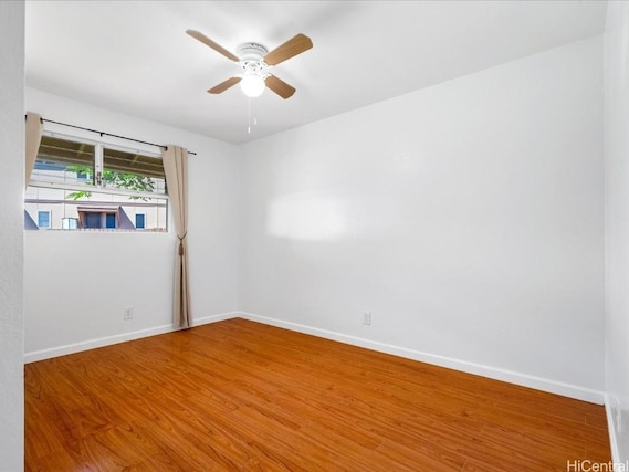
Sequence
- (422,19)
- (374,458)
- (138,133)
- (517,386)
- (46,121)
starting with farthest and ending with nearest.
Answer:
(138,133), (46,121), (517,386), (422,19), (374,458)

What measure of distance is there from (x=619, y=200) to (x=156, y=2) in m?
2.73

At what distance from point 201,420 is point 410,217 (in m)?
2.42

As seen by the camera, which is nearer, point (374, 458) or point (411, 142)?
point (374, 458)

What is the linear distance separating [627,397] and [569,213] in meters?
1.46

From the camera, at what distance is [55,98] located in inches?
120

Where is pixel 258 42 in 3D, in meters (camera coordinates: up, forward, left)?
(1.41, 2.29, 0.42)

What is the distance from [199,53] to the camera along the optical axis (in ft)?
7.87

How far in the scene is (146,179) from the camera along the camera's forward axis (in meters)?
3.82

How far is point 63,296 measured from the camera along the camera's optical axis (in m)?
3.08

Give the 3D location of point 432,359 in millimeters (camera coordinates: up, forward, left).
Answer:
(-1147, 2962, -1091)

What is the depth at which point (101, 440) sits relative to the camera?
1.77m

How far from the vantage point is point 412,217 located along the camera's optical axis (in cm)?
310

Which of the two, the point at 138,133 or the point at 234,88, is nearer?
the point at 234,88

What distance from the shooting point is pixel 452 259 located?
2879 millimetres

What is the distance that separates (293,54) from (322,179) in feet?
5.96

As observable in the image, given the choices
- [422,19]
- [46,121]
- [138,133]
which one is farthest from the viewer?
[138,133]

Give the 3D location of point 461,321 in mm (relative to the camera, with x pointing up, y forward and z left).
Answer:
(-746, 2812, -1284)

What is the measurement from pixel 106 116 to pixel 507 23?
3805 millimetres

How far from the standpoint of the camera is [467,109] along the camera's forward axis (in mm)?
2800

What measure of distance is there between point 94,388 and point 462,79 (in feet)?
13.0

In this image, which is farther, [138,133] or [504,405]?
[138,133]

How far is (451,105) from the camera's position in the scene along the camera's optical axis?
2.88 m
